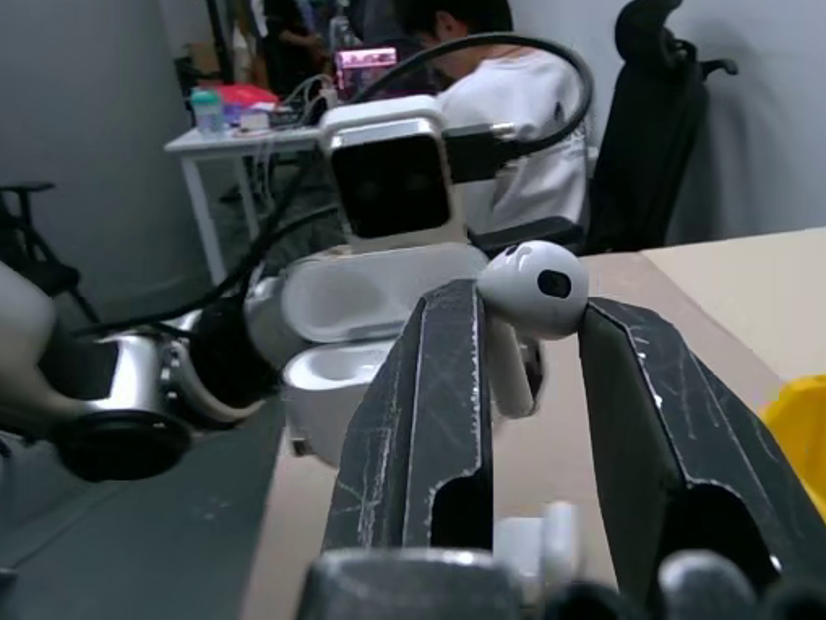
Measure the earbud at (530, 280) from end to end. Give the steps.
True span: about 1.6 cm
Endpoints: (503, 253), (579, 329)
Span in the image = sqrt((579 - 503)^2 + (329 - 253)^2) = 107 px
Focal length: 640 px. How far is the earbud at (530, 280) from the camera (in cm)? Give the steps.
Depth = focal length * true span / span in the image = 640 * 1.6 / 107 = 9.6 cm
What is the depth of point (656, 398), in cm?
6.8
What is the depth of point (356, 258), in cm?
22.4
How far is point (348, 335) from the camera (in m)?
0.22
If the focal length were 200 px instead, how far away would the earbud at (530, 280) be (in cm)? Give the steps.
Depth = focal length * true span / span in the image = 200 * 1.6 / 107 = 3.0 cm
